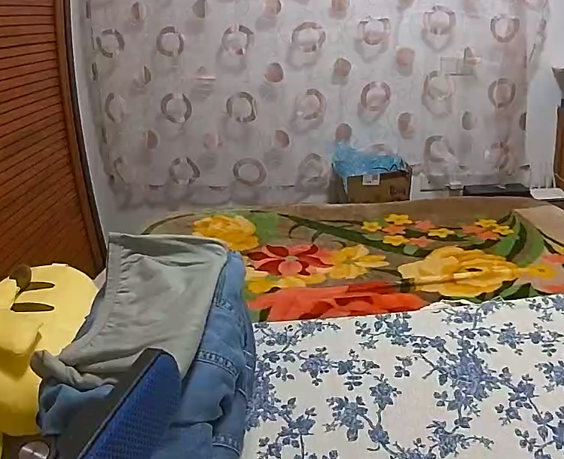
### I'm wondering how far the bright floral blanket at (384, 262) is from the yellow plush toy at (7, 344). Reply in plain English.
Straight line: 90 cm.

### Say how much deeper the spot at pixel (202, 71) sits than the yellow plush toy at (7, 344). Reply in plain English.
by 146 cm

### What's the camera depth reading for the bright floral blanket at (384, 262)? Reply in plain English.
Maybe 118 cm.

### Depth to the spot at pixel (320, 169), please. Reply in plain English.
I'd say 217 cm.

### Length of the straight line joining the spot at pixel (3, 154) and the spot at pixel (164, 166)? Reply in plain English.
Around 134 cm.

